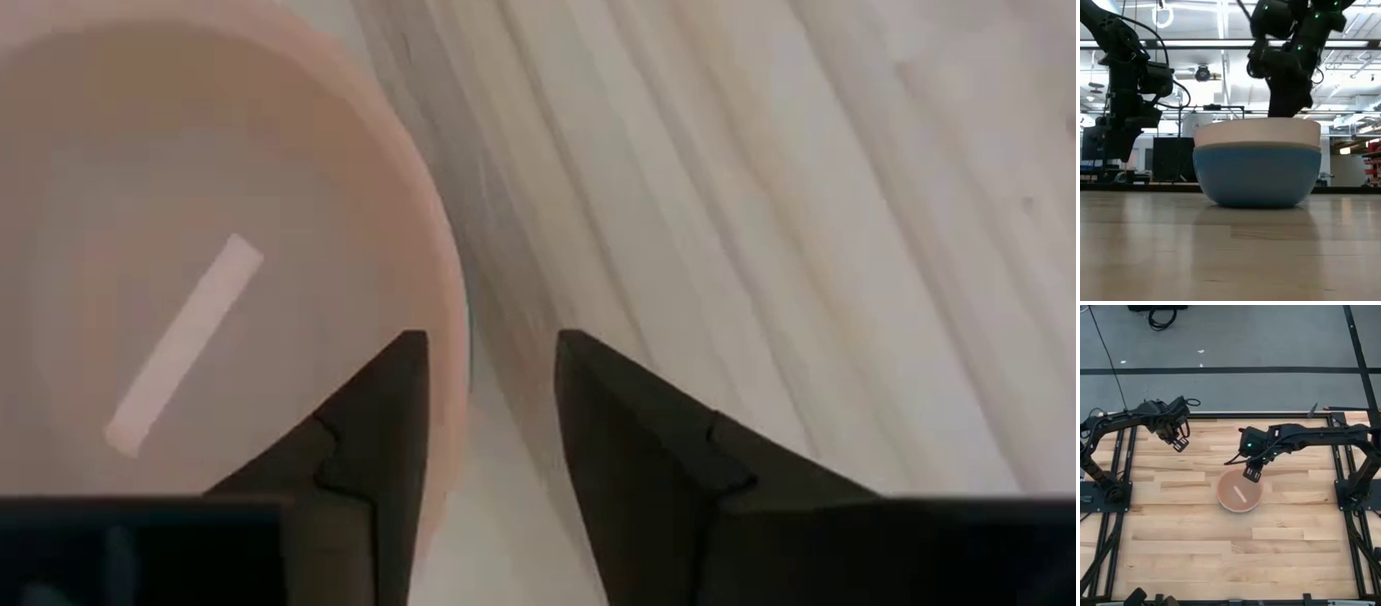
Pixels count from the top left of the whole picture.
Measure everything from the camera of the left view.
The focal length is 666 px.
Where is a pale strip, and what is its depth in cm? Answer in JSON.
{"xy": [183, 344], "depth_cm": 22.2}
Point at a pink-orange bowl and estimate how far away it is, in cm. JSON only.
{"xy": [97, 279], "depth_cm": 21.9}
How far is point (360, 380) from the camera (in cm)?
8.4
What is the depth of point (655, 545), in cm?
7.1
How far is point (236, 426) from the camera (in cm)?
22.0
